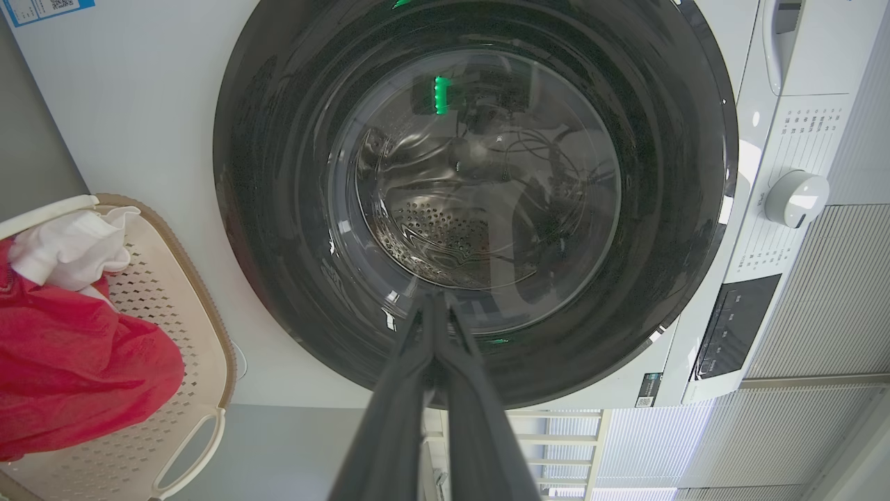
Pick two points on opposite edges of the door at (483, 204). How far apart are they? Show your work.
Actual size ≈ 44.2 cm
Edge pixels: (219, 204), (722, 204)
Apparent size = 722 - 219 = 503 px
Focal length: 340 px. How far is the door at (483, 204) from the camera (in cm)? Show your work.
Distance from the camera = focal length · actual size / apparent size = 340 · 44.2 / 503 = 29.9 cm
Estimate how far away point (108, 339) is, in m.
0.280
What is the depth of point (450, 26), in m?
0.258
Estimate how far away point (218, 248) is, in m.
0.379
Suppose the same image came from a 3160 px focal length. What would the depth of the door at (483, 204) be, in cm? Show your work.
Distance from the camera = focal length · actual size / apparent size = 3160 · 44.2 / 503 = 277.7 cm
